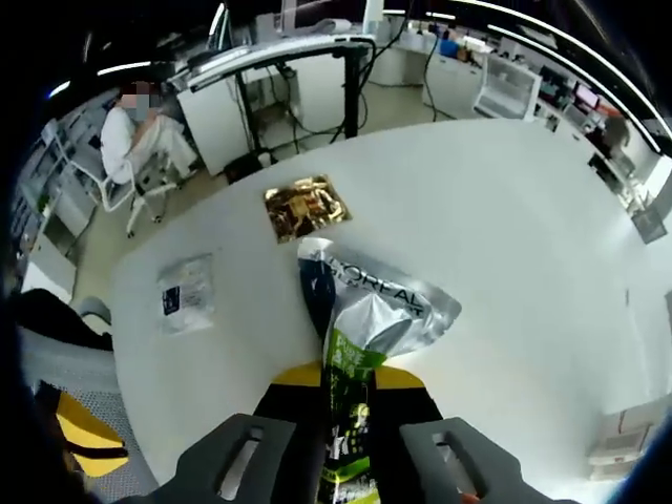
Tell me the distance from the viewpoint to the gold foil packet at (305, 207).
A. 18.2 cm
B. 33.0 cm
A.
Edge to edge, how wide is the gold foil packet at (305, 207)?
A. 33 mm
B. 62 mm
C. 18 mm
B.
